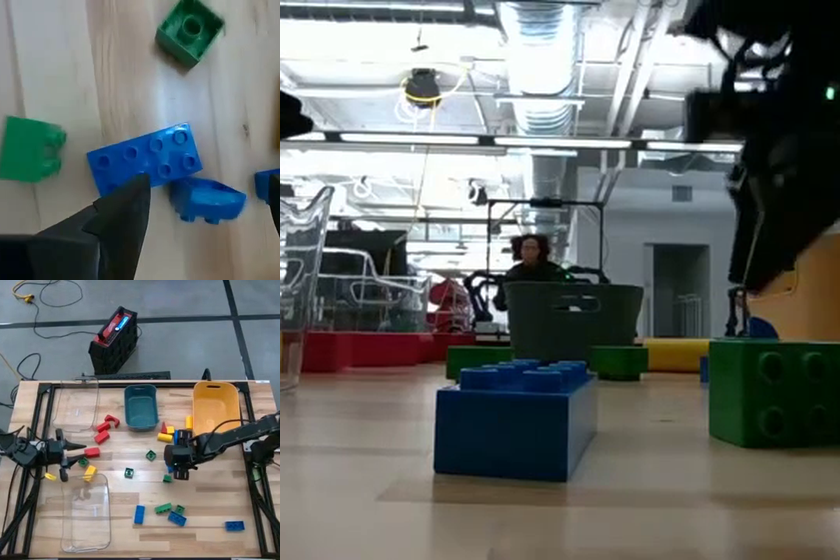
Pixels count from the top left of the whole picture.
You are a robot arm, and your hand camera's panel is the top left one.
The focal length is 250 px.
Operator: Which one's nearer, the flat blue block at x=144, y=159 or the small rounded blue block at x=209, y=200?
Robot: Pretty sure it's the small rounded blue block.
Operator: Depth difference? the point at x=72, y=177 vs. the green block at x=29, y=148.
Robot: 32 millimeters, approximately.
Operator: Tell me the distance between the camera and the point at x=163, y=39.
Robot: Around 157 millimeters.
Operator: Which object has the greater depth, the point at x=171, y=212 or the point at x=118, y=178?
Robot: Farther: the point at x=171, y=212
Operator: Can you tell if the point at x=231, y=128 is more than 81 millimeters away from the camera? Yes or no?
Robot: yes
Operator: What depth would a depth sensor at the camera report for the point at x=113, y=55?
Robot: That's 166 millimeters.
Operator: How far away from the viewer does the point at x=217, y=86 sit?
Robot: About 170 millimeters.
